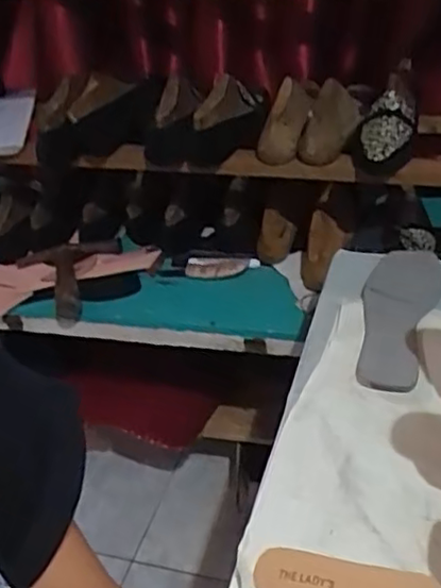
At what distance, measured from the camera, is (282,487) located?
59.7 centimetres

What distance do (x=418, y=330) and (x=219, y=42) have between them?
0.584 meters

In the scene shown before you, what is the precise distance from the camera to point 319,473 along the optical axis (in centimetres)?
60.3

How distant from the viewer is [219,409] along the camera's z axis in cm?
143.6

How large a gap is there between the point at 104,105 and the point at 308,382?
514 mm

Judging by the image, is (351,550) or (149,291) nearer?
(351,550)

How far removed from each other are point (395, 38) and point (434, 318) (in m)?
0.471

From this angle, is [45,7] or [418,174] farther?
[45,7]

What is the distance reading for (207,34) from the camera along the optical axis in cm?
110.4

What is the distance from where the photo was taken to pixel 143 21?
1.193 metres

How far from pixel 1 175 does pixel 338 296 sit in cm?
79.8

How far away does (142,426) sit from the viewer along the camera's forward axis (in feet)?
4.369

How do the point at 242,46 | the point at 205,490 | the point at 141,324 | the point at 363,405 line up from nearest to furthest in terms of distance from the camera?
the point at 363,405 → the point at 141,324 → the point at 242,46 → the point at 205,490

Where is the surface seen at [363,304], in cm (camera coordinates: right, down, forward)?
(16.6, 1.3, 78.1)

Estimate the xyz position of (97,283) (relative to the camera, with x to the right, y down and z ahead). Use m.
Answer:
(-0.195, -0.015, 1.113)

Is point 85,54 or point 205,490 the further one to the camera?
point 205,490

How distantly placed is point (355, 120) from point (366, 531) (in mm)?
623

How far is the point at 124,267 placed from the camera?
1159 mm

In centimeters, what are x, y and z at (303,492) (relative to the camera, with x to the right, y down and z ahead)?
(7.4, 17.7, 59.1)

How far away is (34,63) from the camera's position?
1164mm

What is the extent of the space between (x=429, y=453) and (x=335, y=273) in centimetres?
30.8

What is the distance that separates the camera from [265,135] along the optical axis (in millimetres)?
969

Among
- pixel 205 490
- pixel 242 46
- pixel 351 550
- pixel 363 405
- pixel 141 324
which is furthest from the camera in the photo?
pixel 205 490
